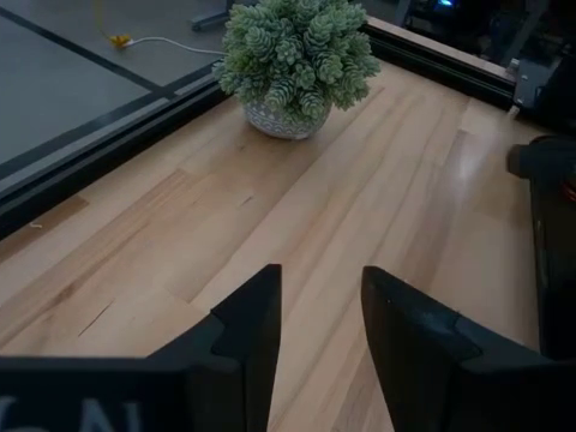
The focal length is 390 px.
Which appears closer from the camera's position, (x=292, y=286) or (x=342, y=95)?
(x=292, y=286)

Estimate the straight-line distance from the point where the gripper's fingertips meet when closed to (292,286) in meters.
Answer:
0.175

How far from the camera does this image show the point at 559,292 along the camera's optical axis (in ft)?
1.062

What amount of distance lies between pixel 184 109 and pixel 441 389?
370 millimetres

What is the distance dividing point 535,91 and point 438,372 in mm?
640

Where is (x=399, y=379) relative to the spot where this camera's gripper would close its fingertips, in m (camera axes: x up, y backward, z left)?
(-0.014, 0.029, -0.012)

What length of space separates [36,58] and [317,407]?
2386 millimetres

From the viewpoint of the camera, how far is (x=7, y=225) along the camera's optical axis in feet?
0.876

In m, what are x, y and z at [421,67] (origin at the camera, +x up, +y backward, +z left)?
(0.228, -0.596, -0.206)

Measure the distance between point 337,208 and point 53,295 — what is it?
0.743ft

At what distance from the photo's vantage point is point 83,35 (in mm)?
2254

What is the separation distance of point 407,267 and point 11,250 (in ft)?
0.946

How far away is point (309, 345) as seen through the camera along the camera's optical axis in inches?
9.92

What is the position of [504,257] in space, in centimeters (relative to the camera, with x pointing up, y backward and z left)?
(-3.7, -34.6, -19.5)

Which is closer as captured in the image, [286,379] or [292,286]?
[286,379]

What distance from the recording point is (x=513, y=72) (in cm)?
63.4

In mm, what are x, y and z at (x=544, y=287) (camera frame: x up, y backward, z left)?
(-60, -323, -216)

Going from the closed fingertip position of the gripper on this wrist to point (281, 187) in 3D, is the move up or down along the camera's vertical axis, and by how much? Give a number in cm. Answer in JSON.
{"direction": "up", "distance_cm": 4.5}

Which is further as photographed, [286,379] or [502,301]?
[502,301]

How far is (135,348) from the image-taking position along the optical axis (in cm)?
22.9

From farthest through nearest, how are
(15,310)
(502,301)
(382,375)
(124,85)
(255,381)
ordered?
(124,85) > (502,301) > (15,310) > (382,375) > (255,381)

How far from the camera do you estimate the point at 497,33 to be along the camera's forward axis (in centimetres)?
265.5

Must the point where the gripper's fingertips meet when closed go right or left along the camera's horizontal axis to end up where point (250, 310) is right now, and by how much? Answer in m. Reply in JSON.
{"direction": "left", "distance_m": 0.019}

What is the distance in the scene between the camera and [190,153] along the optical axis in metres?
0.362

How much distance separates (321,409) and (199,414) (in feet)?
0.694

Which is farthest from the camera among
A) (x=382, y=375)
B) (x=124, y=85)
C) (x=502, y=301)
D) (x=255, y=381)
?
(x=124, y=85)

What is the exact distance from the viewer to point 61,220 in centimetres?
28.4
